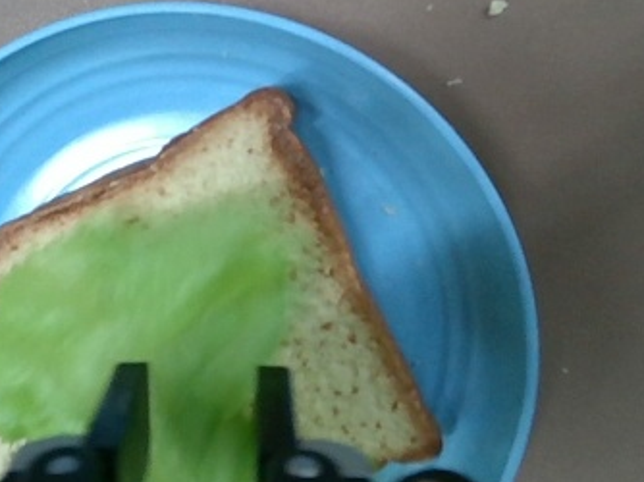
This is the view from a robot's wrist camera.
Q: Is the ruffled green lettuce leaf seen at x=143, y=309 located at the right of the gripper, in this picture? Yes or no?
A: No
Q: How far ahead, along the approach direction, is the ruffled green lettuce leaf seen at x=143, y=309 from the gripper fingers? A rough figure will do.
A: That'd be 4cm.
